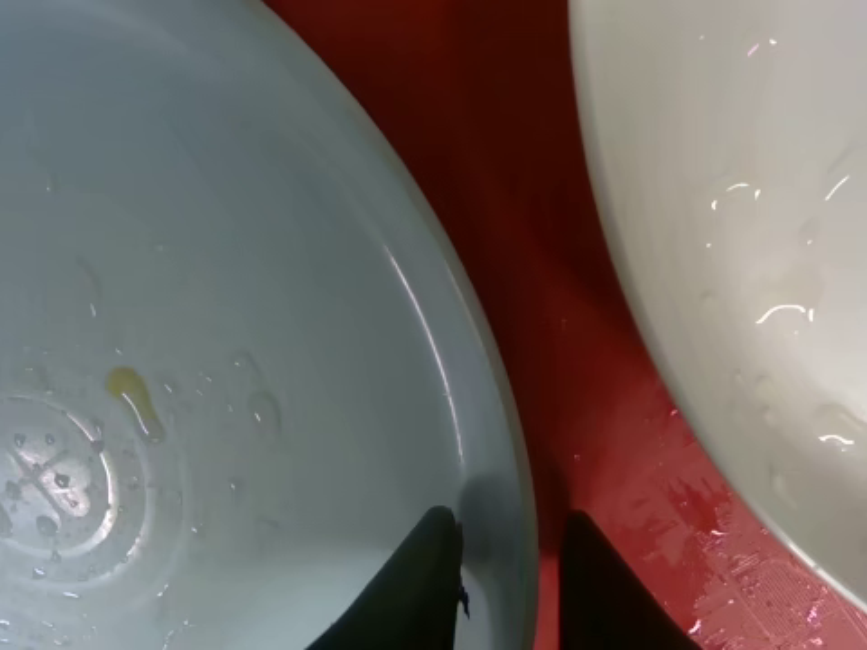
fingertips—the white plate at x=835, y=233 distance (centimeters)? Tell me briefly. Something like 6.7 centimeters.
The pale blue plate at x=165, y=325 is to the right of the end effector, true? No.
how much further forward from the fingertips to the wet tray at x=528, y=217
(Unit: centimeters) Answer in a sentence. The wet tray at x=528, y=217 is 1.8 centimeters ahead.
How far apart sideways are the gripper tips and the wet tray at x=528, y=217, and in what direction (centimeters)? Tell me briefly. Approximately 0.4 centimeters to the right.
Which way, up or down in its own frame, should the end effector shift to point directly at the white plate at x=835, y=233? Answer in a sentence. To aim directly at the white plate at x=835, y=233, the end effector must shift, in its own frame, up.
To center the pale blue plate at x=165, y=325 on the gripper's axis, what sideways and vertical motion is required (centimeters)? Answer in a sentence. You'd move 5.9 centimeters to the left and 2.8 centimeters up.
